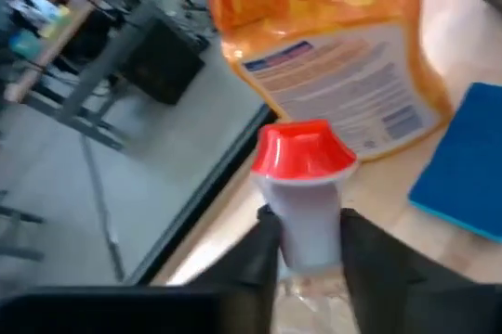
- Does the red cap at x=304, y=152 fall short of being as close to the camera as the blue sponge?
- no
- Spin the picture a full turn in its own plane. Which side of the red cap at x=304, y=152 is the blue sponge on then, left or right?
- right
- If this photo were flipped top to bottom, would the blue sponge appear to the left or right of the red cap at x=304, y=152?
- right
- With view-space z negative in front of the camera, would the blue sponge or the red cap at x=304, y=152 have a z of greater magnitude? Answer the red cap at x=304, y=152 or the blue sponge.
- the blue sponge
